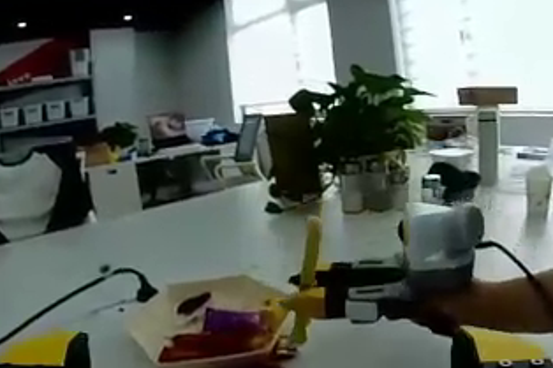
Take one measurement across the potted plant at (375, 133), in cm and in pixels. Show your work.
Actual size: about 30.6 cm
Opposite edges: (318, 161), (421, 111)
Apparent size = sqrt((421 - 318)^2 + (161 - 111)^2) = 114 px
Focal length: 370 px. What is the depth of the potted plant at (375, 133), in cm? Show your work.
Distance = focal length * actual size / apparent size = 370 * 30.6 / 114 = 99.3 cm
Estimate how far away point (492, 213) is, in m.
0.729
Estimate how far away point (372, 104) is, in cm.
91.2
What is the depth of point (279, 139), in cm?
114.9
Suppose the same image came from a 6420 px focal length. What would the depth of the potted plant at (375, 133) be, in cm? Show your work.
Distance = focal length * actual size / apparent size = 6420 * 30.6 / 114 = 1723.3 cm
